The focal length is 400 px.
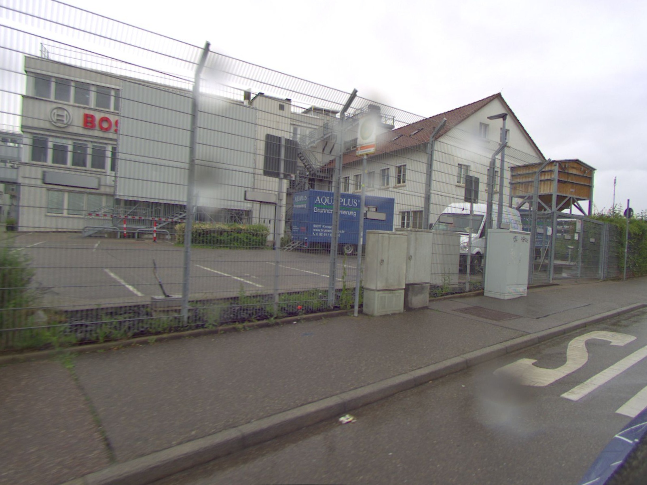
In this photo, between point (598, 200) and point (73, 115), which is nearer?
point (73, 115)

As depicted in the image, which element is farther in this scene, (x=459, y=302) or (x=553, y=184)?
(x=553, y=184)

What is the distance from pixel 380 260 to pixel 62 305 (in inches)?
180

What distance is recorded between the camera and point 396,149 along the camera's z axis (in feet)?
24.6

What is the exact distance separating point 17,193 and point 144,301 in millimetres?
30539

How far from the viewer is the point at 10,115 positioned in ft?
12.4

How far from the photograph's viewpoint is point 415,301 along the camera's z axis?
24.3ft

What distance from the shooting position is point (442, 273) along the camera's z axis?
953cm

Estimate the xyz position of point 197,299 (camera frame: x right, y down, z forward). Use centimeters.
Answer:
(-185, 80, 581)

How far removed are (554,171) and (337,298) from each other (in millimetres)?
16584

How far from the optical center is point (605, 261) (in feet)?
50.8

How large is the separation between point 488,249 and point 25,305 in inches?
358

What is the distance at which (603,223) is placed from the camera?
15172 millimetres

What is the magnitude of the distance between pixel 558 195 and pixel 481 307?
13.8m

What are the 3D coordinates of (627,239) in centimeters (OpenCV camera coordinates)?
(1222, -11, 1673)

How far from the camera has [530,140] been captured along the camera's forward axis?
30.0 meters

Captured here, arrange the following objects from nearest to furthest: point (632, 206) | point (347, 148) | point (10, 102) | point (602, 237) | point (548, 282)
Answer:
point (10, 102) → point (347, 148) → point (548, 282) → point (602, 237) → point (632, 206)

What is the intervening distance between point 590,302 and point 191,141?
9124mm

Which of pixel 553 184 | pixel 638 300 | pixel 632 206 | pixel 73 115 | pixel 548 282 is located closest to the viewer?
pixel 73 115

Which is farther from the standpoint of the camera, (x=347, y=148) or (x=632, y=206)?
(x=632, y=206)

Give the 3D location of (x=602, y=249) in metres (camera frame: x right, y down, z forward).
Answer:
(10.25, 0.23, 15.26)

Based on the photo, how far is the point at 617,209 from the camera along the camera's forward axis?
16966mm

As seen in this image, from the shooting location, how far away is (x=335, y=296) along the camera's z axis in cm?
724
